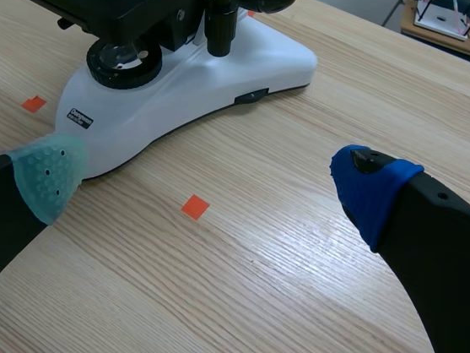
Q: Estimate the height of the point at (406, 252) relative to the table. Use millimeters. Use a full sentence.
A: Measured up from the table, the point at (406, 252) is at 207mm.
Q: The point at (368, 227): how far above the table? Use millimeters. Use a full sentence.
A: Relative to the table, the height of the point at (368, 227) is 198mm.
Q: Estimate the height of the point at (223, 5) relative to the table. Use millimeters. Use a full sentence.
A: Measured up from the table, the point at (223, 5) is at 126mm.
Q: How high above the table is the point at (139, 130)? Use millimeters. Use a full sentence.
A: Measured up from the table, the point at (139, 130) is at 46mm.
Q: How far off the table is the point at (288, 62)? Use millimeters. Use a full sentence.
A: Measured up from the table, the point at (288, 62) is at 46mm.
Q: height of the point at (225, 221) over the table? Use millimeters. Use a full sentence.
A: The point at (225, 221) is 0mm above the table.
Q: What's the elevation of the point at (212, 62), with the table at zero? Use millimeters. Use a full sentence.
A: The point at (212, 62) is 61mm above the table.
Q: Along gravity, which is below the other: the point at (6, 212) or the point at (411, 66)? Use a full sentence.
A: Of the point at (6, 212) and the point at (411, 66), the point at (411, 66) is lower.
